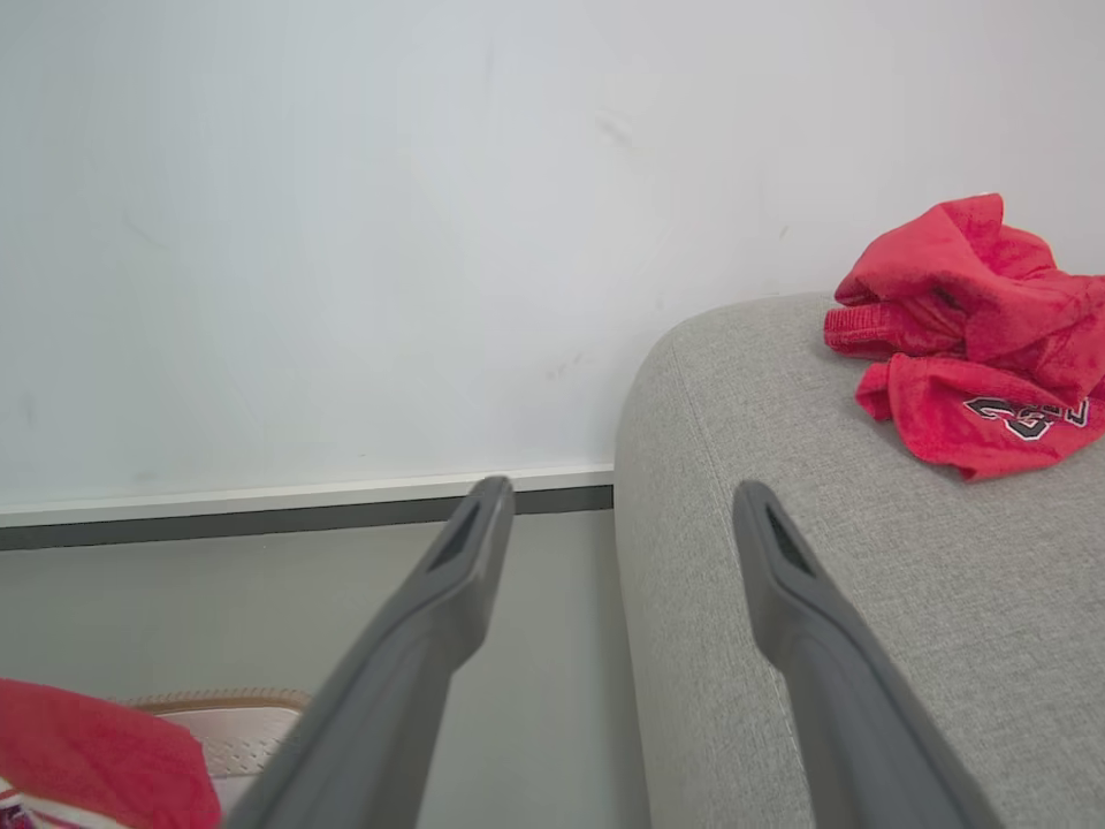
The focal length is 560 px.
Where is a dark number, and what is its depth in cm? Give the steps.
Position in the image: (1028, 421)
Edges: (983, 418), (1086, 420)
Size in pixels = sqrt((1086 - 983)^2 + (420 - 418)^2) = 103 px
Actual size: about 4.8 cm
Depth = focal length * actual size / size in pixels = 560 * 4.8 / 103 = 26.1 cm
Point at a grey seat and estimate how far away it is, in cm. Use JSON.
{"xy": [1046, 634], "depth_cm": 18.3}
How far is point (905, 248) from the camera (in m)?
0.289
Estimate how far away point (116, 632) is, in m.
0.586
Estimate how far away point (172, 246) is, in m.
0.487
